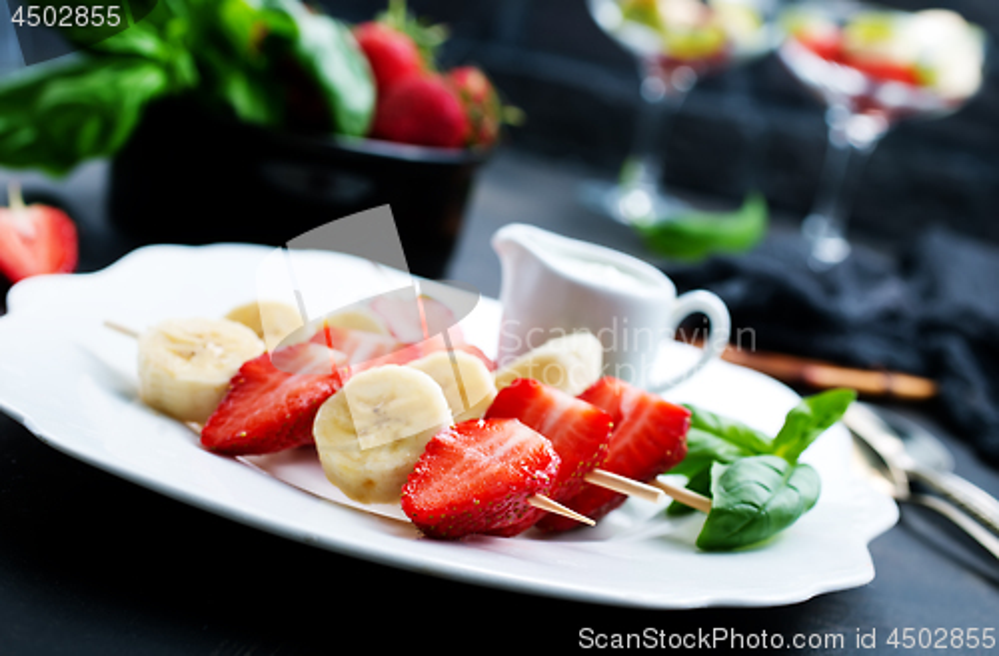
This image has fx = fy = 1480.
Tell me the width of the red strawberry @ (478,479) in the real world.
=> Approx. 3.0cm
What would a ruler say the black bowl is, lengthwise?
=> Approx. 13.7cm
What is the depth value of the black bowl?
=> Approx. 57.1cm
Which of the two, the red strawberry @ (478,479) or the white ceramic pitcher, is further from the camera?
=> The white ceramic pitcher
